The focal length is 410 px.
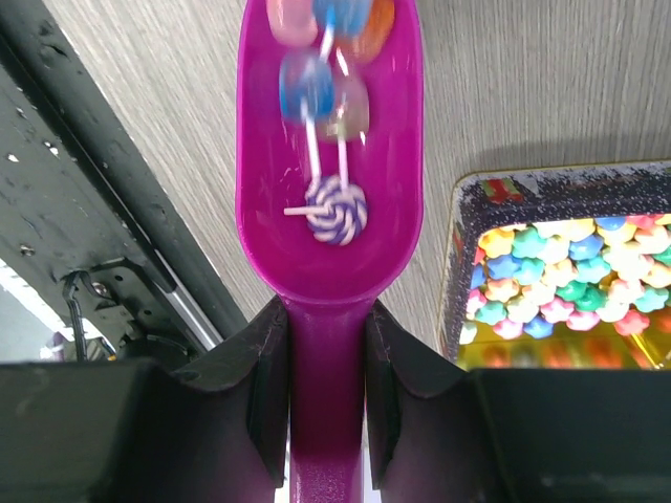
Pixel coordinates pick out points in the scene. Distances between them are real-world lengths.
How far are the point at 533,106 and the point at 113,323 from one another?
0.36m

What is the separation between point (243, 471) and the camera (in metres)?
0.07

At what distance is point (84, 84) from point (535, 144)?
0.28 m

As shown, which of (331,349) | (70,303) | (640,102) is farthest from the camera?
(70,303)

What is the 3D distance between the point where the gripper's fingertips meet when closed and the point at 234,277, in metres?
0.19

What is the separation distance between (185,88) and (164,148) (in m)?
0.04

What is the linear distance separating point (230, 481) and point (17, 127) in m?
0.28

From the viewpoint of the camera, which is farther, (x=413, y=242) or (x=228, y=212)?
(x=228, y=212)

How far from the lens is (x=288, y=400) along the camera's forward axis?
0.12m

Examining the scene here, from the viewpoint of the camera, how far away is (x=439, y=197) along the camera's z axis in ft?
0.90

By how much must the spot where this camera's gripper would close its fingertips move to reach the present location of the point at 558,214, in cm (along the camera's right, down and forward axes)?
(12.2, -3.8, 7.0)

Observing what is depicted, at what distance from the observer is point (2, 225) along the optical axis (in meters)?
0.28

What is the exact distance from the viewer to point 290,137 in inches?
5.11

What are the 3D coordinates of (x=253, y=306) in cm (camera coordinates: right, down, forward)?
(-7.0, 4.6, 34.3)

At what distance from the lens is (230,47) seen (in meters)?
0.21

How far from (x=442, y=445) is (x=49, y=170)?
301 millimetres

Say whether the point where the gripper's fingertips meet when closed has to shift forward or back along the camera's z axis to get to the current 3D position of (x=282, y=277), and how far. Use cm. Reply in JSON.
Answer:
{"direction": "back", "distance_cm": 3.0}

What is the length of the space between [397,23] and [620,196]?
17.9 cm

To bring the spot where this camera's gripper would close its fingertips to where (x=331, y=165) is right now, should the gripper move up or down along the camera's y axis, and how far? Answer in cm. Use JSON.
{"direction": "up", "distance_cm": 4.5}

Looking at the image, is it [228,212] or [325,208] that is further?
[228,212]

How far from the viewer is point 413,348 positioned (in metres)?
0.09

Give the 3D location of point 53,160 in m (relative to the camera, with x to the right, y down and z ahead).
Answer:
(-0.180, -0.057, 0.258)

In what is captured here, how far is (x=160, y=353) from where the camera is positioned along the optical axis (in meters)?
0.33

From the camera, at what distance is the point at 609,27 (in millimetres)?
208

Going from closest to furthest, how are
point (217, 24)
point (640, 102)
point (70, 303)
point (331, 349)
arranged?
1. point (331, 349)
2. point (217, 24)
3. point (640, 102)
4. point (70, 303)

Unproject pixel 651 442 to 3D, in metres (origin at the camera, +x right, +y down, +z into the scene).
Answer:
(0.024, 0.014, 0.030)
